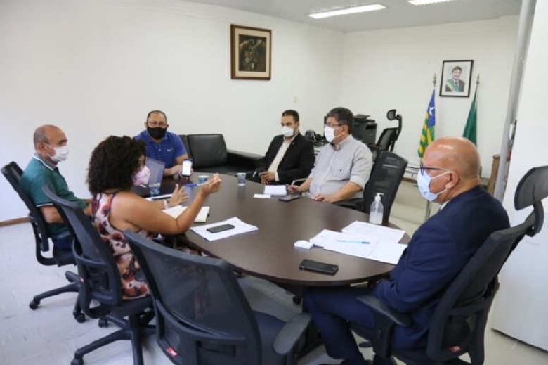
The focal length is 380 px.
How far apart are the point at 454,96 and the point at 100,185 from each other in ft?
18.3

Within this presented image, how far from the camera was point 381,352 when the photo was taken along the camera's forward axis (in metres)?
1.43

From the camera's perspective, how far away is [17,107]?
3843 mm

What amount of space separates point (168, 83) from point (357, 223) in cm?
368

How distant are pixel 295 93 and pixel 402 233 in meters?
4.77

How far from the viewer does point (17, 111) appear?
3849mm

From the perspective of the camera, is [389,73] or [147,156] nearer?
[147,156]

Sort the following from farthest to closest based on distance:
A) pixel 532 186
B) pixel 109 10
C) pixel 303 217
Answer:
pixel 109 10 > pixel 303 217 > pixel 532 186

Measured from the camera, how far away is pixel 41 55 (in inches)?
153

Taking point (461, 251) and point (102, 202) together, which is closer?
point (461, 251)

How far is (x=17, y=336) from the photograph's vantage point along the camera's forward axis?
7.28 feet

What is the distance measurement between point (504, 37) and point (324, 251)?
514 centimetres

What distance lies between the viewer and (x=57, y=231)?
2237mm

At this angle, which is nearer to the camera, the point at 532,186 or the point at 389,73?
the point at 532,186

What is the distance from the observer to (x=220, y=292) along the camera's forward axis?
1116 millimetres

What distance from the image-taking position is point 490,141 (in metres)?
5.54

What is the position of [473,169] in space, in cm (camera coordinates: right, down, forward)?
(75, -5, 140)

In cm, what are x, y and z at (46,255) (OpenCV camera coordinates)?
(-196, 63, 323)

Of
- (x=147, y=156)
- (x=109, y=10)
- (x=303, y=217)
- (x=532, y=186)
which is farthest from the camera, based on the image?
(x=109, y=10)

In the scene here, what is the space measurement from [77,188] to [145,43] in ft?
6.26

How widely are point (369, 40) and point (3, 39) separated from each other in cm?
537

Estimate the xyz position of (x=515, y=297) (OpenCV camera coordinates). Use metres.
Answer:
(1.44, 0.69, 2.22)

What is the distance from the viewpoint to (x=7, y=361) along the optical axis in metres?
2.02
